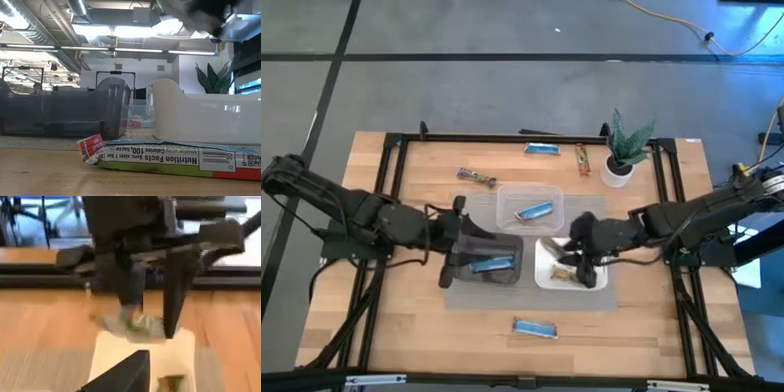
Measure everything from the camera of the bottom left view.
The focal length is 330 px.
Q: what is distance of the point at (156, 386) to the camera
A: 48.0 cm
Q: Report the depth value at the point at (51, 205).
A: 277.8 cm
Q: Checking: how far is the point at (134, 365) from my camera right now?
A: 9.1 cm
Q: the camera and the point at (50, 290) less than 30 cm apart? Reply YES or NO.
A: NO
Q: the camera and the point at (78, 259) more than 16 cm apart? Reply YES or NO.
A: YES
